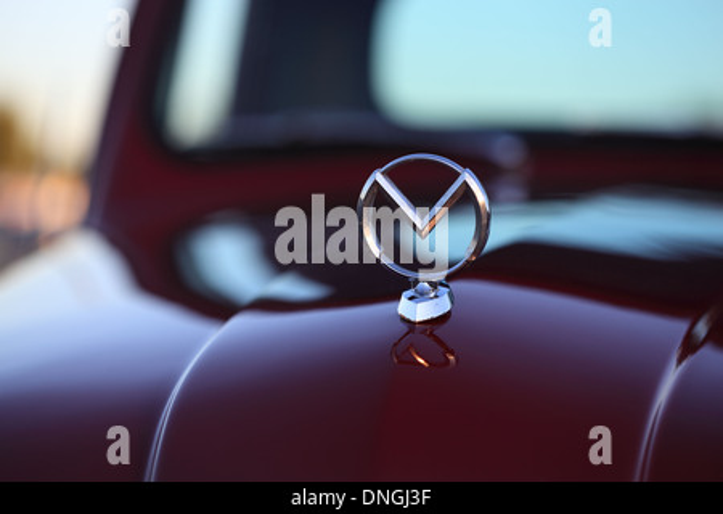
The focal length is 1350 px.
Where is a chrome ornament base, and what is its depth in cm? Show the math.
Position in the image: (426, 302)
Endpoints: (399, 310), (452, 294)
Span in the image = sqrt((452 - 399)**2 + (310 - 294)**2) = 55 px
Actual span ~ 2.8 cm
Distance = focal length * actual span / span in the image = 1350 * 2.8 / 55 = 68.7 cm
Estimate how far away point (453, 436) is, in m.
0.618
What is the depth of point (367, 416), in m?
0.629
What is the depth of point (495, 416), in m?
0.622
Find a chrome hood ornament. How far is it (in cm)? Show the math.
Position in the image: (423, 225)
Endpoints: (420, 155), (429, 320)
Span in the image = sqrt((429 - 420)**2 + (320 - 155)**2) = 165 px
Actual span ~ 8.3 cm
Distance = focal length * actual span / span in the image = 1350 * 8.3 / 165 = 67.9 cm
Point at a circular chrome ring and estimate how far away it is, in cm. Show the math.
Position in the image: (465, 182)
Endpoints: (357, 211), (489, 222)
Span in the image = sqrt((489 - 357)**2 + (222 - 211)**2) = 132 px
Actual span ~ 6.6 cm
Distance = focal length * actual span / span in the image = 1350 * 6.6 / 132 = 67.5 cm
